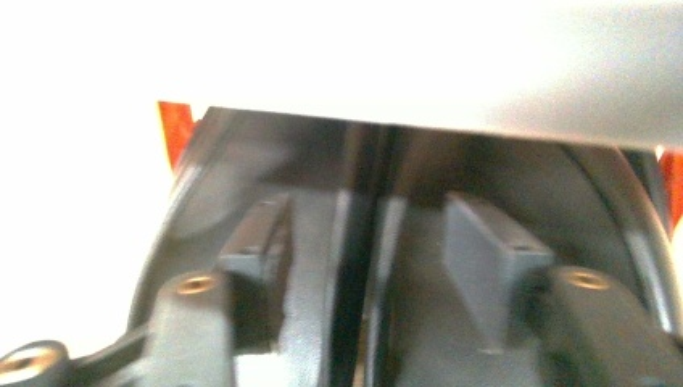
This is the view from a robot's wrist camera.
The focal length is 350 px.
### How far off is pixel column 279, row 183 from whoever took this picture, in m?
Approx. 0.158 meters.

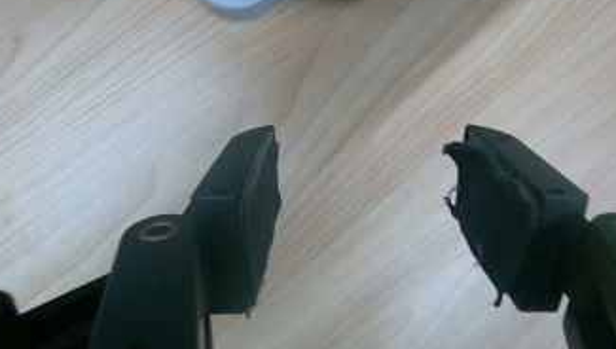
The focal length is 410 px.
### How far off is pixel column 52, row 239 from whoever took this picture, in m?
Approx. 0.199 meters.

